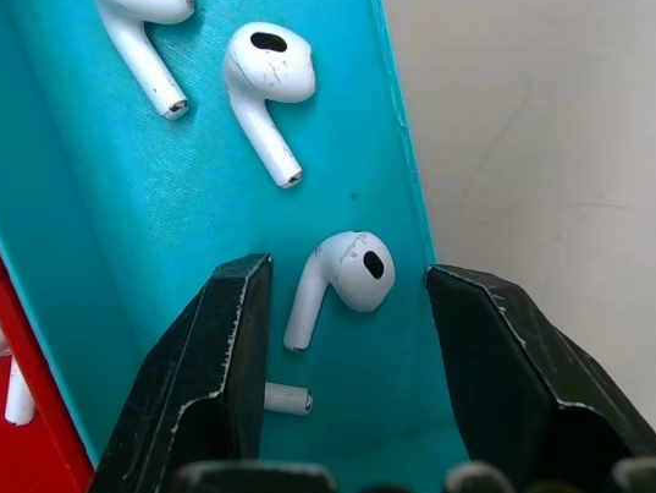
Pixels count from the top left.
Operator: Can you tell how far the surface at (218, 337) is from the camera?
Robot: It's about 2.7 inches away.
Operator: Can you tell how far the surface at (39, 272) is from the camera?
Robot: It's about 3.1 inches away.
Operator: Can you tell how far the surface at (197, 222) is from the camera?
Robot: It's about 4.3 inches away.
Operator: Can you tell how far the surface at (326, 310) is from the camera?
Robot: It's about 4.3 inches away.
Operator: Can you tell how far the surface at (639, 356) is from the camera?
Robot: It's about 4.9 inches away.
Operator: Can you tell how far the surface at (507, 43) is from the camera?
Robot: It's about 4.2 inches away.
